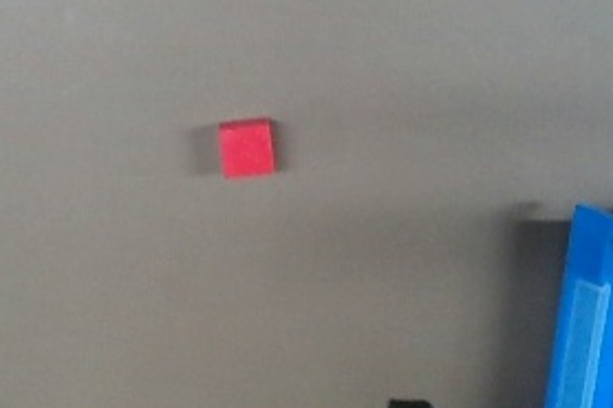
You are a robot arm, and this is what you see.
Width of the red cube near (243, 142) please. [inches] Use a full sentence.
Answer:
From the image, the width of the red cube near (243, 142) is estimated at 1.5 inches.
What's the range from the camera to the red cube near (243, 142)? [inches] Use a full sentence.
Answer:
Looking through the camera, the red cube near (243, 142) is about 23.6 inches away.
